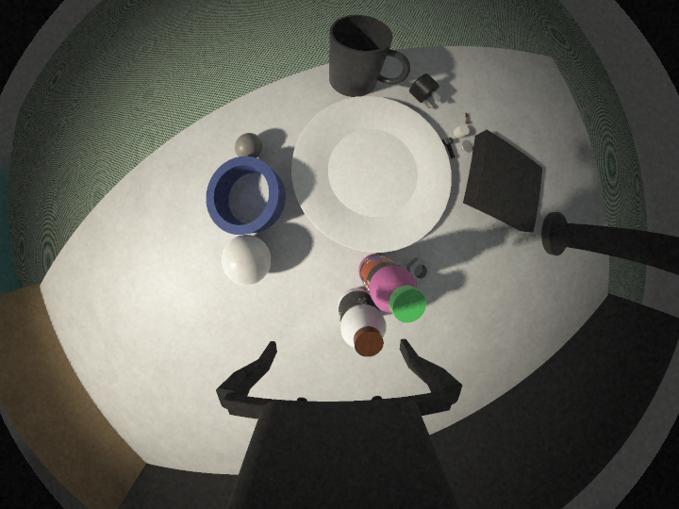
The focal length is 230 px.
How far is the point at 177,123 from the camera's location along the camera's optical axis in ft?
2.984

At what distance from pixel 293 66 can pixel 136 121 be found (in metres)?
1.030

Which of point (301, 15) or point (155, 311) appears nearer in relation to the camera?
point (155, 311)

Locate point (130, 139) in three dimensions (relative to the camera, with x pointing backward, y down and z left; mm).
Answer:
(-892, -707, 1278)

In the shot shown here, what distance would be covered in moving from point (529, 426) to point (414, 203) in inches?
20.45

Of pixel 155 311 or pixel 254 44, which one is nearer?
pixel 155 311

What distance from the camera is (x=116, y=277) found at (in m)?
0.315

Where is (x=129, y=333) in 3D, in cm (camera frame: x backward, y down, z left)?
(-33.1, 16.6, 44.3)

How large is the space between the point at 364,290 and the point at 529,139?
44.6 centimetres

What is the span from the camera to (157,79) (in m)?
0.845

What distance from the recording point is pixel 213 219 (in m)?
0.267

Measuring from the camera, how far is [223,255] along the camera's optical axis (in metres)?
0.265

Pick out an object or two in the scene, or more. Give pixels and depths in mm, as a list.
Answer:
- nut (424, 270): 330 mm
- bolt (449, 146): 302 mm
- bottle (392, 287): 204 mm
- ball (246, 259): 260 mm
- plate (371, 174): 312 mm

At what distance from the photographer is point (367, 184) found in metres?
0.314

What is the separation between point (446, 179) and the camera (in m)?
0.303

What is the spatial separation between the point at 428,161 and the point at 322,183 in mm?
159

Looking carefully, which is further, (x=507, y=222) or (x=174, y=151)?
(x=507, y=222)

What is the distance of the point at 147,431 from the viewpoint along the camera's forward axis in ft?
1.226
